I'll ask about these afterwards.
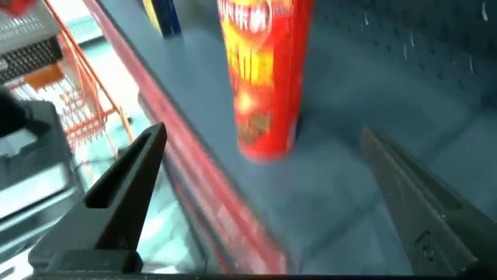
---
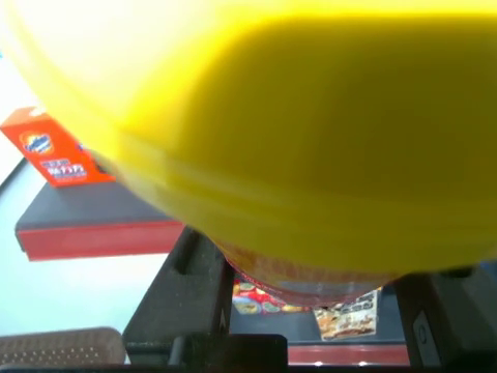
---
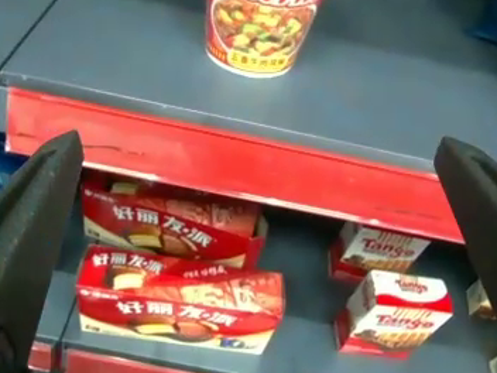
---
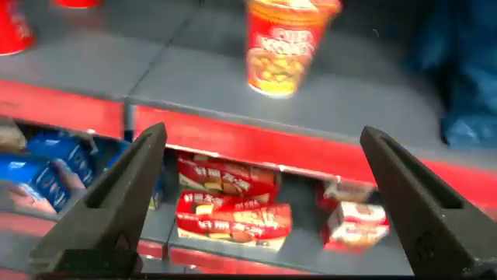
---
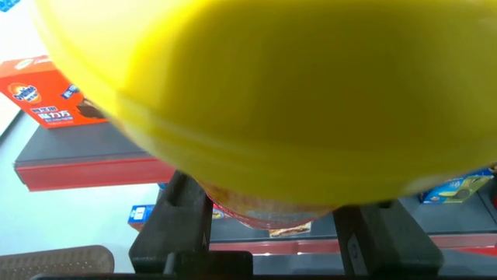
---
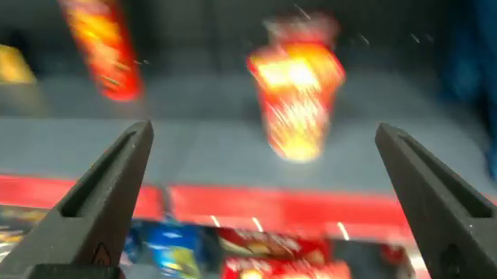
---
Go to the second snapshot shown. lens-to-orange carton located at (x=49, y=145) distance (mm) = 420
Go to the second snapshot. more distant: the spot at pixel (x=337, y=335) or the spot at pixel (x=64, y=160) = spot at pixel (x=337, y=335)
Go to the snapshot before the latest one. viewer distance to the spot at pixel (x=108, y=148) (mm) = 352
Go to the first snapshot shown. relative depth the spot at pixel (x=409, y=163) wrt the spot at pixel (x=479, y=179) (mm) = -163
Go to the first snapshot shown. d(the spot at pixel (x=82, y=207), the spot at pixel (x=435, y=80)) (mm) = 403
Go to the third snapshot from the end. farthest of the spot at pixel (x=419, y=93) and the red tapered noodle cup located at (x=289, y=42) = spot at pixel (x=419, y=93)
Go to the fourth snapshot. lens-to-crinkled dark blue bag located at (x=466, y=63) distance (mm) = 290
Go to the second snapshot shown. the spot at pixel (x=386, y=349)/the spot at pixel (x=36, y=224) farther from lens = spot at pixel (x=386, y=349)
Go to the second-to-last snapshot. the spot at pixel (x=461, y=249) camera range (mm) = 606
